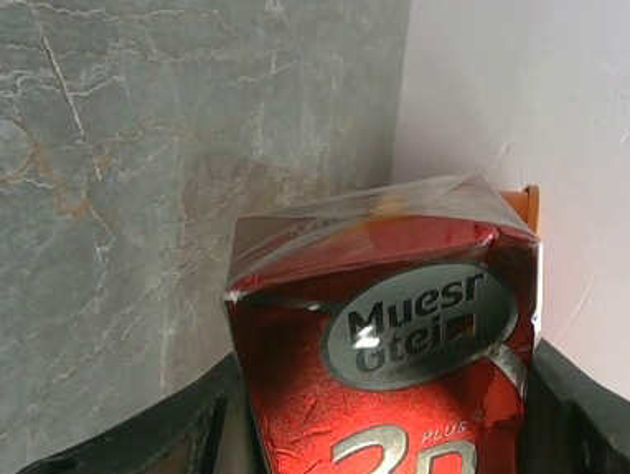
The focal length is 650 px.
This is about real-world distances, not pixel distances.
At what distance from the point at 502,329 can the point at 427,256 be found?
2.0 centimetres

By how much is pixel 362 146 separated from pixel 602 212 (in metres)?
0.373

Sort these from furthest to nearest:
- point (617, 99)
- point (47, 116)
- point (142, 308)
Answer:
point (617, 99) → point (142, 308) → point (47, 116)

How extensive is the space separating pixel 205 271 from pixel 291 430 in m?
0.189

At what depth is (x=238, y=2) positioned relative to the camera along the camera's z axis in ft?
0.978

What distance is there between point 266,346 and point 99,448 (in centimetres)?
3.2

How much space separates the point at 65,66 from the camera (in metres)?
0.191

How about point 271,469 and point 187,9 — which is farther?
point 187,9

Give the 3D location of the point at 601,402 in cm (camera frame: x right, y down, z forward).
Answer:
(4.3, 2.5, 9.2)

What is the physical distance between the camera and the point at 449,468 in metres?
0.122

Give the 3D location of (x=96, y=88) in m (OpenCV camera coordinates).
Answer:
(-0.065, -0.044, 0.206)

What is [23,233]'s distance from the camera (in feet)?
0.600

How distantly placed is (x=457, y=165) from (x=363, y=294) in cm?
74.7

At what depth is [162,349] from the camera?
267mm

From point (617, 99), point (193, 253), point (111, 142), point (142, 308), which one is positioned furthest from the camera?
point (617, 99)

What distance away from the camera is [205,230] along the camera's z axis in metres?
0.293

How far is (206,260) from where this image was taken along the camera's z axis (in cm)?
29.8

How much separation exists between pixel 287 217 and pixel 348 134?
420mm

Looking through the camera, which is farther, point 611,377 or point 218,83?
point 611,377

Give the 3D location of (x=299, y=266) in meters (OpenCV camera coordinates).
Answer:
(-0.002, 0.005, 0.109)

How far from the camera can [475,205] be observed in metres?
0.123

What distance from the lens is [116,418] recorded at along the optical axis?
23.8 centimetres
